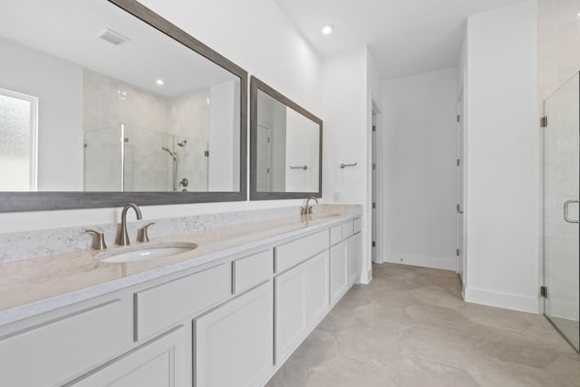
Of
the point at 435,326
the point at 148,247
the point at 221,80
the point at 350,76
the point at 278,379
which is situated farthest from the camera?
the point at 350,76

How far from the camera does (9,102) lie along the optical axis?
37.9 inches

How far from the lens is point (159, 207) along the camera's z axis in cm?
151

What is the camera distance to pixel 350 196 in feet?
11.4

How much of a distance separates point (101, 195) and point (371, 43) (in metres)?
3.34

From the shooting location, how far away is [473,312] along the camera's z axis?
2.62 meters

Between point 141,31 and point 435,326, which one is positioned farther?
point 435,326

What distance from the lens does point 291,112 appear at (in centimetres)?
286

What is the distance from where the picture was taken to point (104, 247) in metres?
1.19

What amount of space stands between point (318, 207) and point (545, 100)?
7.89 feet

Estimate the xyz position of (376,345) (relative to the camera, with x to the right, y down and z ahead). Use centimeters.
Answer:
(62, 110, 200)

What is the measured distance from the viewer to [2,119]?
0.94 metres

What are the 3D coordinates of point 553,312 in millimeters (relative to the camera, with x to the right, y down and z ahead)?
(2247, 1020, 2407)

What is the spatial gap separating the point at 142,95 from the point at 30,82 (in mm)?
462

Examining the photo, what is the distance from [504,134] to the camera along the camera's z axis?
278 cm

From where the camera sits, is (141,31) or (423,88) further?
(423,88)

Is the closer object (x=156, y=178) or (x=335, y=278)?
(x=156, y=178)

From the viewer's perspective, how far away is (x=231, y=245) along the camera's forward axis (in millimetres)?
1238

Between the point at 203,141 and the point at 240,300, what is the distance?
1035mm

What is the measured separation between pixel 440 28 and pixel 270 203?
2.71 m

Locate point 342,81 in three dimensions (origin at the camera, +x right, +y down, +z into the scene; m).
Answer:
(0.67, -1.42, 3.53)

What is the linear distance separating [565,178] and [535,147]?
0.52 metres

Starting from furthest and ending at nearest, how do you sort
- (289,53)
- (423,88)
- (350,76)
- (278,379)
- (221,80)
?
(423,88) > (350,76) > (289,53) > (221,80) > (278,379)
